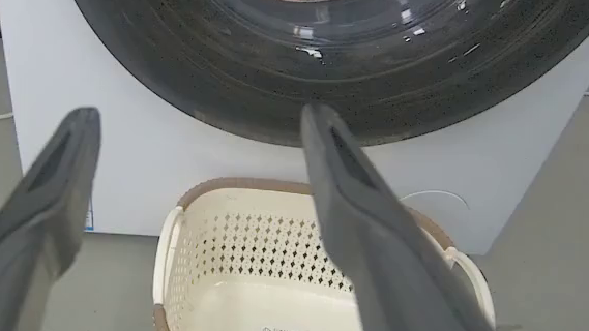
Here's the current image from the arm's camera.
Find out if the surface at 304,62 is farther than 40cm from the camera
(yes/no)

yes

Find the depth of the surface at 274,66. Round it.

About 48cm.

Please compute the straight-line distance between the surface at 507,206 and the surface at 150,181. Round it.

About 44cm.

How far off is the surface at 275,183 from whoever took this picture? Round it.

Estimated at 60cm.

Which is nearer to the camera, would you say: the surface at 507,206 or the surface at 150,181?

Closer: the surface at 150,181

